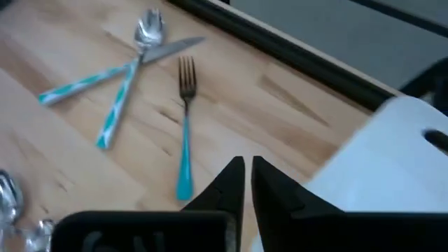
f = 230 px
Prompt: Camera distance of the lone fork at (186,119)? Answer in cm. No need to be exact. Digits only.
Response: 27

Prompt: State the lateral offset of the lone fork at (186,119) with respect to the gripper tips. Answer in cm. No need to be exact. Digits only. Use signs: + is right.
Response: -6

